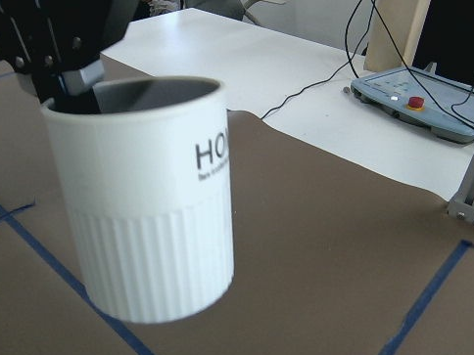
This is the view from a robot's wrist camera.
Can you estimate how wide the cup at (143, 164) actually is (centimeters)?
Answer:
7.7
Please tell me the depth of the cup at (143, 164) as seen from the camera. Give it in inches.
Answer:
7.4
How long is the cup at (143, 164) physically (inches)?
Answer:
5.0
